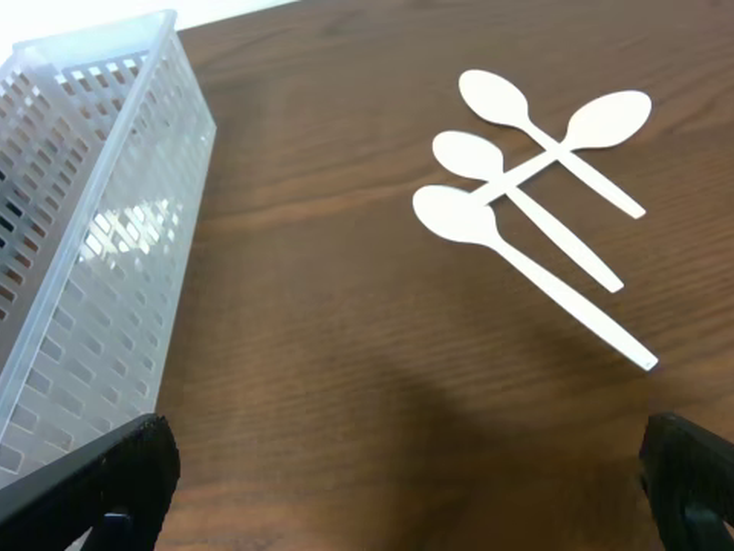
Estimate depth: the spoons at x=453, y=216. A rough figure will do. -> 29 centimeters
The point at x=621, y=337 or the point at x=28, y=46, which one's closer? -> the point at x=621, y=337
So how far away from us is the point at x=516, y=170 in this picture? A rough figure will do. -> 31 centimeters
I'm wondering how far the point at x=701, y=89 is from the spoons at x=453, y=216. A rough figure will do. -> 20 centimeters
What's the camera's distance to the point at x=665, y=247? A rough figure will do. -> 25 centimeters
